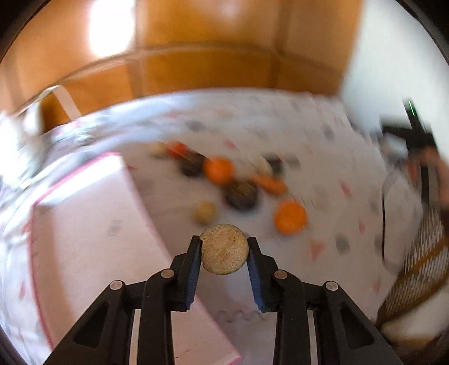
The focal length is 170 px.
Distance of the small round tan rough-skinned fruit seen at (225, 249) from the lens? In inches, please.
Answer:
4.0 in
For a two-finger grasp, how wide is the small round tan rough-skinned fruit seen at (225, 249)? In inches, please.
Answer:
1.2 in
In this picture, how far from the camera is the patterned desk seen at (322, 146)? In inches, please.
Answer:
13.4 in
